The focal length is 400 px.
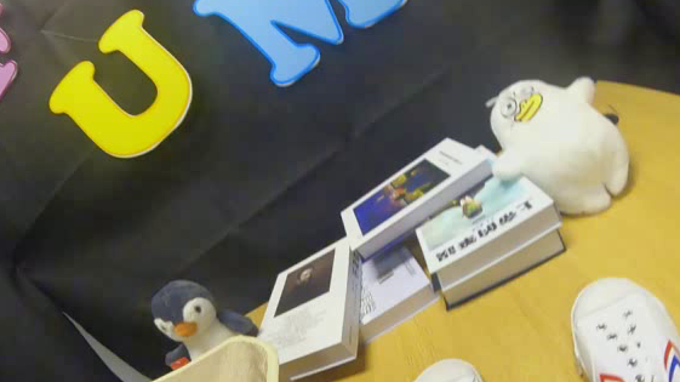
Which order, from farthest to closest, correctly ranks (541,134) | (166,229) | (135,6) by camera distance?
(166,229), (135,6), (541,134)

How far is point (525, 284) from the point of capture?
1.394 feet

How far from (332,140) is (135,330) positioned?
0.836 m

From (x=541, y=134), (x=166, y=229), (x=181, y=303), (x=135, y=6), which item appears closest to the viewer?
(x=541, y=134)

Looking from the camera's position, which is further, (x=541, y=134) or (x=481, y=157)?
(x=481, y=157)

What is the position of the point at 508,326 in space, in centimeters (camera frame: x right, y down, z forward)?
(19.1, 15.4, 38.3)

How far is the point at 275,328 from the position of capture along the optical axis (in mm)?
550

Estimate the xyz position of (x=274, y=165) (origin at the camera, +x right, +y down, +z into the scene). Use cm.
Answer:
(-14.2, -6.6, 87.5)

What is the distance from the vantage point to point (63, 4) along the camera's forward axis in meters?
0.729

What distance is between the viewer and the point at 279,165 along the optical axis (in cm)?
87.5

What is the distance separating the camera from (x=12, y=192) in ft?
2.827

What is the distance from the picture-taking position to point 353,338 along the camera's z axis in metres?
0.457

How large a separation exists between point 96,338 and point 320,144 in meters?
0.963

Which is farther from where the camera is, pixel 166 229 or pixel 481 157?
pixel 166 229

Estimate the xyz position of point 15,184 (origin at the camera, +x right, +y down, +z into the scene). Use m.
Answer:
(-0.896, -0.068, 0.856)

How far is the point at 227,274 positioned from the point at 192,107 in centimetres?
47.8

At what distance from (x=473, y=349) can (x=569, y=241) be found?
19.3cm

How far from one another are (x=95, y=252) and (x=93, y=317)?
0.847 ft

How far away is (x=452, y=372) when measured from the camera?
30.6 centimetres

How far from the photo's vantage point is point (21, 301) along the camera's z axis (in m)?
0.795

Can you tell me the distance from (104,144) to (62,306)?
60.6cm

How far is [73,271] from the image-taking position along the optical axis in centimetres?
92.7

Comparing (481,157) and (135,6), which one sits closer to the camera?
(481,157)
